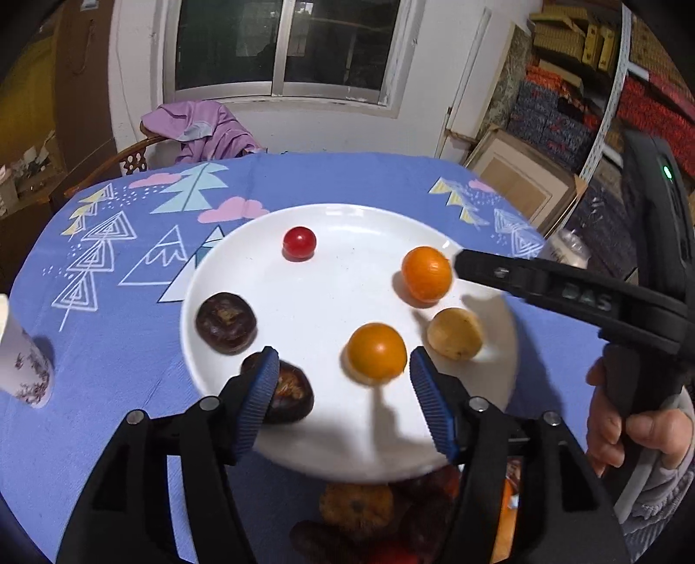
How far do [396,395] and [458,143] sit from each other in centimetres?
151.9

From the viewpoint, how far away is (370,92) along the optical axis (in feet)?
3.58

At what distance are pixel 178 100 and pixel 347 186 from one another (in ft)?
3.93

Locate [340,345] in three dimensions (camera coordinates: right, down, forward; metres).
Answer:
(-0.002, 0.044, 0.194)

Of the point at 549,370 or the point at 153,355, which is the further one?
the point at 549,370

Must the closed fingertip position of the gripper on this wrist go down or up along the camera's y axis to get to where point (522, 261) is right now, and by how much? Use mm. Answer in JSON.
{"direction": "up", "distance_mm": 46}

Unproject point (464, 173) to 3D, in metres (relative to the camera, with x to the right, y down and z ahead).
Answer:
(0.256, -0.239, 0.491)

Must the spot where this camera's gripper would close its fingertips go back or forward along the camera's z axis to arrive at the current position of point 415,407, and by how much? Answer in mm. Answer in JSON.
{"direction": "forward", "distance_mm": 33}

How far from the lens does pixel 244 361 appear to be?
0.14 meters

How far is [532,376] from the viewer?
204 millimetres

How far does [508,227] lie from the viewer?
1.259 feet

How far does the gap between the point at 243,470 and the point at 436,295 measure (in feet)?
0.62

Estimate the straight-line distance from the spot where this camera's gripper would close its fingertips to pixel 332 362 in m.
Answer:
0.06

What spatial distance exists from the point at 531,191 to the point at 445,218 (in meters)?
0.97

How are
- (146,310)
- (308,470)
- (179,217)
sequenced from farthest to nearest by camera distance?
1. (179,217)
2. (146,310)
3. (308,470)

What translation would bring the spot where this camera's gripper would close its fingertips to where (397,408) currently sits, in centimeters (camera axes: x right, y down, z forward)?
(3.6, 4.7, 3.1)

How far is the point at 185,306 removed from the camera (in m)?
0.16

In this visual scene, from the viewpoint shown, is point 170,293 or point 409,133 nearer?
point 170,293

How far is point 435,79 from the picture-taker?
38.08 inches

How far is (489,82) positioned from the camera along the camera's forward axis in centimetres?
95.1

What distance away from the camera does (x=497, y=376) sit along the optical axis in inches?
6.29

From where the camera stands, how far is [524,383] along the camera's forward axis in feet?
0.65

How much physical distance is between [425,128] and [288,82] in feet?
2.42

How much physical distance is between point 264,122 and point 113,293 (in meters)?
1.12

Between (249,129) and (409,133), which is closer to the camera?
(249,129)

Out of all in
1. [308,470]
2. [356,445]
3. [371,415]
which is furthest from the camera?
[371,415]

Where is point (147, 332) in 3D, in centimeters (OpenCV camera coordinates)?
(-16.2, 3.8, 17.5)
